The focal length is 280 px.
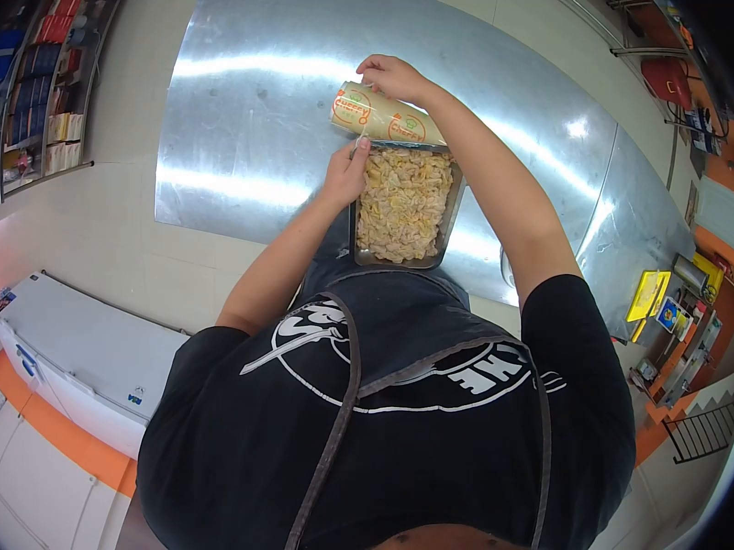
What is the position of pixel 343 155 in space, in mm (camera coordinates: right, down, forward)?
(-36, -198, 434)

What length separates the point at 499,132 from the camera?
546 mm

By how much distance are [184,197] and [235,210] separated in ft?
0.469

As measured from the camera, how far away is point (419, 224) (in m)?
0.580

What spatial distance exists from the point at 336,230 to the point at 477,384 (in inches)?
21.66

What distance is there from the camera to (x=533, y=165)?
58.0cm

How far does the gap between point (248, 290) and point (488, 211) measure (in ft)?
1.254

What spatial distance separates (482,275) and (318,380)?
0.619 m

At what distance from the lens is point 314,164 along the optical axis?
1.860 ft

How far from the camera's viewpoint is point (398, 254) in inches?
25.01

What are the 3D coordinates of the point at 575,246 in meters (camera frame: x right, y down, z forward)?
(0.632, -0.092, 0.675)

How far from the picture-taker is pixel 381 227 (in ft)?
1.920

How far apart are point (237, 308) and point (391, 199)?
1.127 feet

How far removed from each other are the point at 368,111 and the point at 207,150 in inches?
14.60

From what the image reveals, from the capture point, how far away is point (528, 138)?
0.552 metres

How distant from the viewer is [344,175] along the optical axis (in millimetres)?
438

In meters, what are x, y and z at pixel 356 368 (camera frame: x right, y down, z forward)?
(-0.008, 0.076, 0.221)

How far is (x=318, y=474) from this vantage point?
0.486 ft
